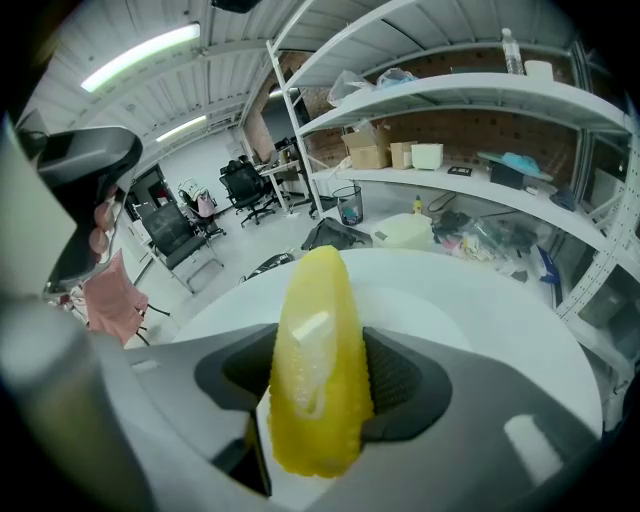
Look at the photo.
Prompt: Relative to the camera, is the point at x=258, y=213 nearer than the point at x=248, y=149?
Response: Yes.

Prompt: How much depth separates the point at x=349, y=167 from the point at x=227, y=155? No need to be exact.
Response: 2.7 metres.

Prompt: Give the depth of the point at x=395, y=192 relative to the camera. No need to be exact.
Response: 1.3 metres.

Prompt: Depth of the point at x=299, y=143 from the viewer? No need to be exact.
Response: 1.1 metres.

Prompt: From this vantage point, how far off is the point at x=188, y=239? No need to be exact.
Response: 1.4 metres.

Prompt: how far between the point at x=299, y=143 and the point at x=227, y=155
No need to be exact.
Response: 4.3 metres.

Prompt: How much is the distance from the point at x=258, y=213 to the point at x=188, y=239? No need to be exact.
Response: 1.5 metres.

